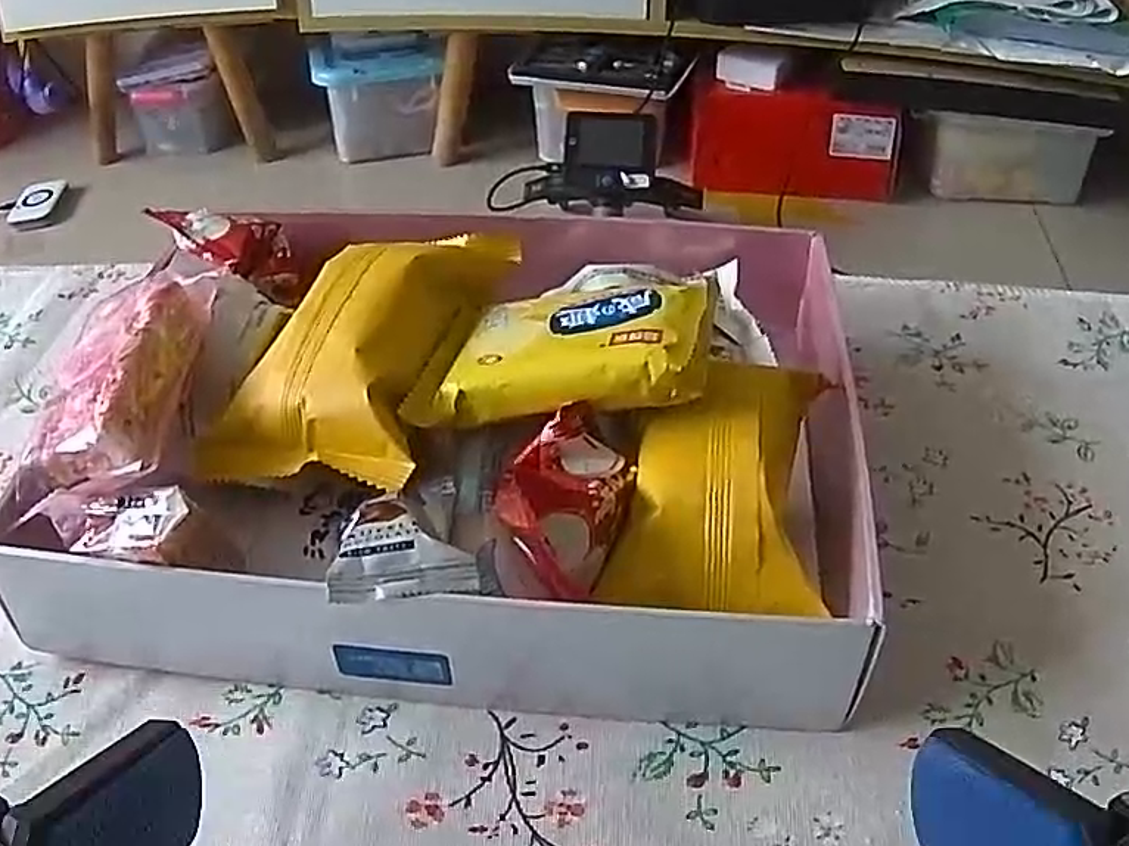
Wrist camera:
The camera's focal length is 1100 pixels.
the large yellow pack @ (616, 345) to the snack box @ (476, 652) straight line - 9.2 centimetres
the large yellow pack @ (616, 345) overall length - 7.6 centimetres
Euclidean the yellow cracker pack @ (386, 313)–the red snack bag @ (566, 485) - 8.1 centimetres
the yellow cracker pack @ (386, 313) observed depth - 31.8 centimetres
